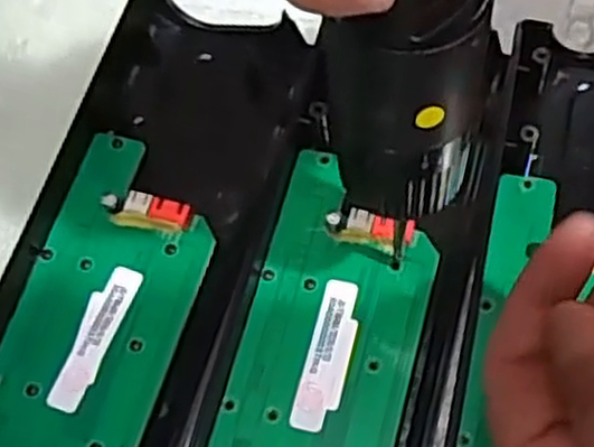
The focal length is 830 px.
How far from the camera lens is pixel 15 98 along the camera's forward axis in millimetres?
329

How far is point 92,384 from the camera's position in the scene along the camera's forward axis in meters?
0.26

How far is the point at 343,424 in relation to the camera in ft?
0.82

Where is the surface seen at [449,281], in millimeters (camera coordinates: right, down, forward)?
(49, 19, 267)

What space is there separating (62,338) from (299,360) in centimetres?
7.6

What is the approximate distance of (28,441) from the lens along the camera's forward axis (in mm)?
258

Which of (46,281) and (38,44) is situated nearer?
(46,281)

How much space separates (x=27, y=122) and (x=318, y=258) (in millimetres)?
124

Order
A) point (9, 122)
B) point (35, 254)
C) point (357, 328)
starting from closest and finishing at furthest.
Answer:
point (357, 328), point (35, 254), point (9, 122)

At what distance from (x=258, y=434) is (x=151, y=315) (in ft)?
0.17

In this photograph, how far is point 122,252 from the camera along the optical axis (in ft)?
0.93

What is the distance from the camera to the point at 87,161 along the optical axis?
0.989 ft

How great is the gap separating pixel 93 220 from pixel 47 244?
0.02 meters

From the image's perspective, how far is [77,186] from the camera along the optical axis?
298 mm

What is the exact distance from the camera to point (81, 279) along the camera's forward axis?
28.0 centimetres

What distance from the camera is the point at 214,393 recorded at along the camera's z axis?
0.26 metres

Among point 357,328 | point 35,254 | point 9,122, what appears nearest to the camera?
point 357,328

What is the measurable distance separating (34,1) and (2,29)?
0.02 metres

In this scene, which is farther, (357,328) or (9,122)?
(9,122)

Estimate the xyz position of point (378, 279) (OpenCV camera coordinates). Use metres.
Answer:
(0.026, 0.018, 0.266)

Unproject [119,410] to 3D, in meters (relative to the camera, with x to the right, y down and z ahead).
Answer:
(-0.055, 0.058, 0.259)

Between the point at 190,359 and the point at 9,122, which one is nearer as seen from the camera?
the point at 190,359

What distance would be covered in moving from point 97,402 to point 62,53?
0.458ft
